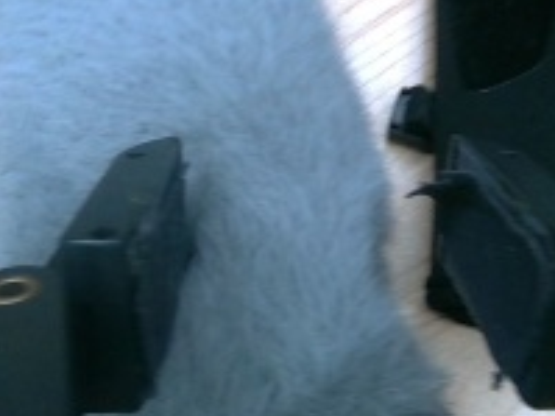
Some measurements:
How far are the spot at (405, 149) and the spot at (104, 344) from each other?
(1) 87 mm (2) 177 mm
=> 1
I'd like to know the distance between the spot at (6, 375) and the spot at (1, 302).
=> 13 mm
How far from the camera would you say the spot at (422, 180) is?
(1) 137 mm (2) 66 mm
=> 1
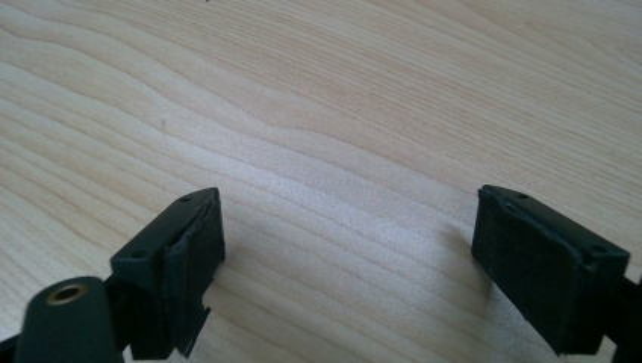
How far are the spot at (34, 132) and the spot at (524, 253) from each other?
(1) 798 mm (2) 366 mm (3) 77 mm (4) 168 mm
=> 4
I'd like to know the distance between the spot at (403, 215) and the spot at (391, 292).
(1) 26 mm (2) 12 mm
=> 1
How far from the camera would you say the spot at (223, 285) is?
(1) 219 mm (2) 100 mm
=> 2
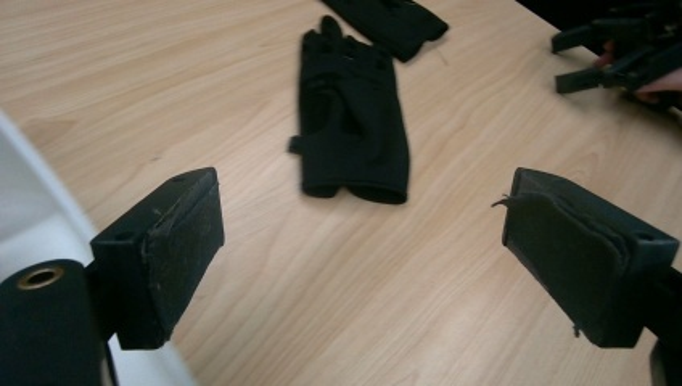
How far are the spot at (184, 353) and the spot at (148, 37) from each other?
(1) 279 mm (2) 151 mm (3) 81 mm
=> 1
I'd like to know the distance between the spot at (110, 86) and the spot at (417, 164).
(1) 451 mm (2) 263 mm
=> 2
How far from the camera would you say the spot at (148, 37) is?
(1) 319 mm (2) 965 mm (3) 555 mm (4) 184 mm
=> 1
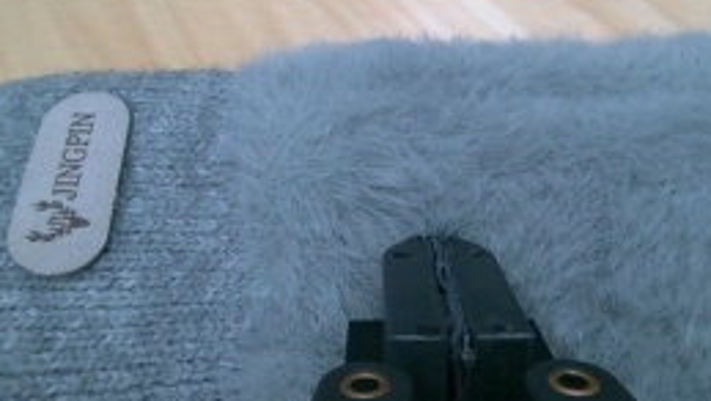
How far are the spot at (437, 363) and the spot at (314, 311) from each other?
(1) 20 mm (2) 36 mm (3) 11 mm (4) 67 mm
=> 2
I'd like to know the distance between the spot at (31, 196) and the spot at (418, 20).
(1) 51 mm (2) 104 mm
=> 2
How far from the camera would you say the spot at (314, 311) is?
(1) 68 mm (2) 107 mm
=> 2
